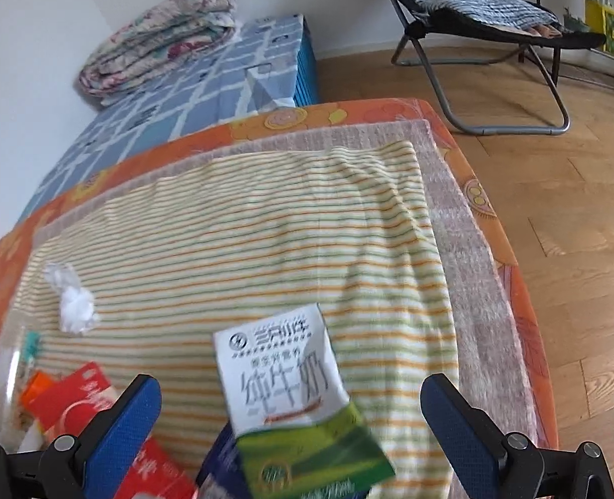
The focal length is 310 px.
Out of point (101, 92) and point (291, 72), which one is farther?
point (101, 92)

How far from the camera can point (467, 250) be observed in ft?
0.703

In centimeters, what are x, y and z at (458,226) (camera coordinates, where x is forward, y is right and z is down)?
(22.9, 12.3, -2.1)

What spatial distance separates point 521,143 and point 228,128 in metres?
0.814

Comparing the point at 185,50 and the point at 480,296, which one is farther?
the point at 185,50

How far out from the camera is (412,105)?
384mm

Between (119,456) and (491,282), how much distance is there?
0.778 feet

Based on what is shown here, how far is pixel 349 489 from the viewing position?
0.323 feet

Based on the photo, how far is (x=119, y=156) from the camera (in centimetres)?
57.6

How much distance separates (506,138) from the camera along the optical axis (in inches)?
29.22

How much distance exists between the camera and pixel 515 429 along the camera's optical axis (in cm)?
13.4

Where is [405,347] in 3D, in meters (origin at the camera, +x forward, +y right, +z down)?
(0.179, 0.062, 0.060)

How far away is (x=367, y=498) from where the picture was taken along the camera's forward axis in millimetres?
127

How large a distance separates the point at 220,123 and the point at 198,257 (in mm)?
322

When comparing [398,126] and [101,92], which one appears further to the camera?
[101,92]

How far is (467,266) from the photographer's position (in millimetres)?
207

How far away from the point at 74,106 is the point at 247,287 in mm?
1389

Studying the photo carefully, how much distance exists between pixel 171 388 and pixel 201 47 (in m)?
1.242

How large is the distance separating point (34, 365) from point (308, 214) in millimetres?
355

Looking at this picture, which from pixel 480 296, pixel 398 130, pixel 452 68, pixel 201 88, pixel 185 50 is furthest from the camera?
pixel 452 68

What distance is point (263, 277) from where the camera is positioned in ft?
0.763

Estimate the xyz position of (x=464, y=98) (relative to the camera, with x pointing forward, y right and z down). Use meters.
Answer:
(0.915, 0.566, -0.561)

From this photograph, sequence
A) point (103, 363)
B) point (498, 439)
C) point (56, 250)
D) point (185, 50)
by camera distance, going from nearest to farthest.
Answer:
1. point (498, 439)
2. point (103, 363)
3. point (56, 250)
4. point (185, 50)
